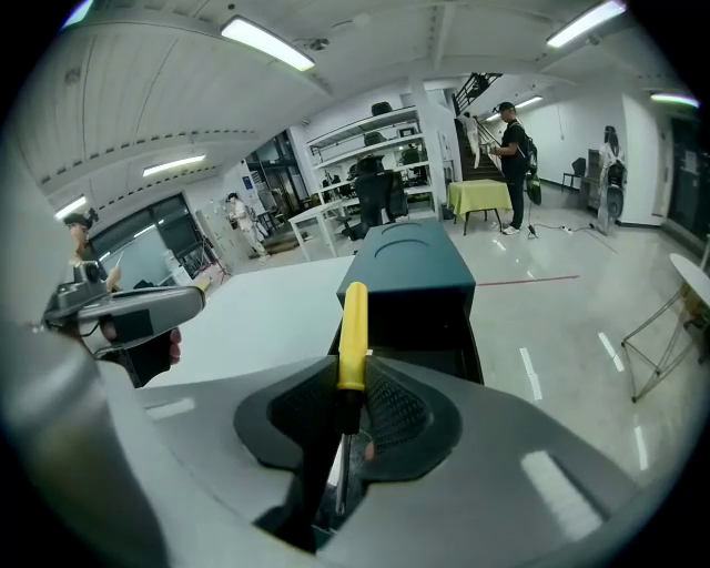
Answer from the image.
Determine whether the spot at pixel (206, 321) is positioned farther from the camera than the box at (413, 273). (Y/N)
Y.

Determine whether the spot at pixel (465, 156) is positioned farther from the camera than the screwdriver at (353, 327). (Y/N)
Y.

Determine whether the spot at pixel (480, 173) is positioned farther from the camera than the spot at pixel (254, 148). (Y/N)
Y.

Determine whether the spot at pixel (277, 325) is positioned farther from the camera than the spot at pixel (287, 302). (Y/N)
N.

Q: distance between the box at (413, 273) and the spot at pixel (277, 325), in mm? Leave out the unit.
267

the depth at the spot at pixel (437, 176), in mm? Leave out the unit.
2422

